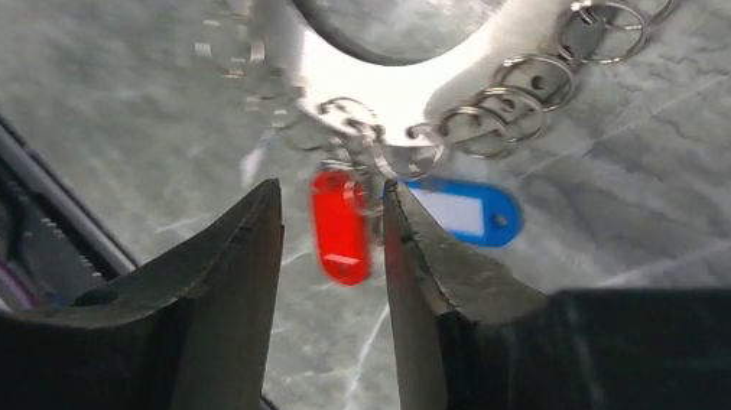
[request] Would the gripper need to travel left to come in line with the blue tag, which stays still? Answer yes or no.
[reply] No
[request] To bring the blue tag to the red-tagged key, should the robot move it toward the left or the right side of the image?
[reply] left
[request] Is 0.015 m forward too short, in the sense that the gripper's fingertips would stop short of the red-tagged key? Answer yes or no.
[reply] Yes
